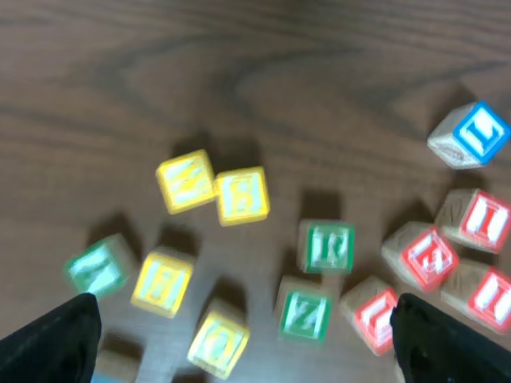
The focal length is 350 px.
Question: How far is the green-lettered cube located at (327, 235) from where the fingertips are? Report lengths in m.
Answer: The gap is 0.134 m.

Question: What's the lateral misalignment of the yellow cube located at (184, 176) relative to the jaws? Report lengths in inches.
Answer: It's 1.4 in left.

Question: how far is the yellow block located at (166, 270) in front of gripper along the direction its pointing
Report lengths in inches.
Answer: 3.9 in.

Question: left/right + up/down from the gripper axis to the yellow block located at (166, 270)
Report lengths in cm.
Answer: Move 4.7 cm left and 6.6 cm down.

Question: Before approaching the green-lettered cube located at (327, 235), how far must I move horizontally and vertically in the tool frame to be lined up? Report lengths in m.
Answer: Shift 0.054 m right and 0.049 m down.

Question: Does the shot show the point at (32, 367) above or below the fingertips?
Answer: In the shot, the point at (32, 367) is below the fingertips.

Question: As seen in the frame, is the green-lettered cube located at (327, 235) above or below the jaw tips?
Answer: In the frame, the green-lettered cube located at (327, 235) is above the jaw tips.

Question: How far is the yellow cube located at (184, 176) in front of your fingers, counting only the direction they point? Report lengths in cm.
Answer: Estimated 12.6 cm.

